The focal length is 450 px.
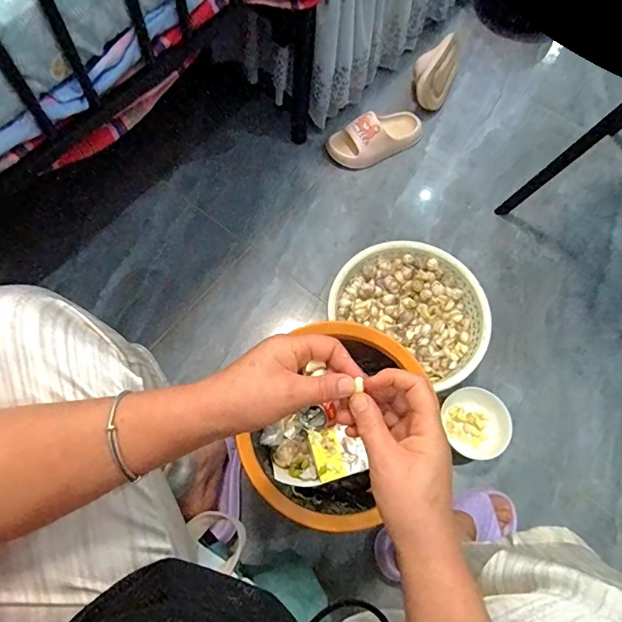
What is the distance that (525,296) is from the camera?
93.7 cm

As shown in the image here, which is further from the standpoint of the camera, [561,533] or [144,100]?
[144,100]

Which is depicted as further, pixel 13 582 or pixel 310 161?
pixel 310 161

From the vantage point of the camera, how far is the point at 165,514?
1.439 feet

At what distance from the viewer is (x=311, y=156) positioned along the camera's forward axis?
1065 mm

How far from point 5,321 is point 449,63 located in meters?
1.133

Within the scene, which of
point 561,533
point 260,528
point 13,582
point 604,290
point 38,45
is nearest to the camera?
point 13,582

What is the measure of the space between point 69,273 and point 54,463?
0.730 meters

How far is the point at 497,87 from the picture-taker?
1.156m

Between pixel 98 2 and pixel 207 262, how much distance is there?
1.735 ft

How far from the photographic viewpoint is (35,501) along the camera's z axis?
311 mm

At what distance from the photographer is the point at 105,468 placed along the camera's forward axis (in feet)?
1.069

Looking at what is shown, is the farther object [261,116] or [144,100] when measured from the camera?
[261,116]

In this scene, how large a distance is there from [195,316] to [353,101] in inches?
24.97

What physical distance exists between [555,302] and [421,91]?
0.578 metres

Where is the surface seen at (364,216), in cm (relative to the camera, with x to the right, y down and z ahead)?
(12.0, -21.2, 100.6)

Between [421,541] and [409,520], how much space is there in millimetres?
15

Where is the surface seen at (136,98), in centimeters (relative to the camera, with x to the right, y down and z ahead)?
(-24.0, -29.2, 61.6)

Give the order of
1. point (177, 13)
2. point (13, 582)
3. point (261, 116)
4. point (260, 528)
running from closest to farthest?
point (13, 582)
point (177, 13)
point (260, 528)
point (261, 116)

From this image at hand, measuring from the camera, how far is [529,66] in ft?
3.903

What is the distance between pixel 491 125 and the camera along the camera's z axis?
1.107 metres

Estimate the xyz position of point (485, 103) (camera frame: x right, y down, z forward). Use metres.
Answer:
(0.442, -0.527, 1.135)

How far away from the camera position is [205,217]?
1.007m
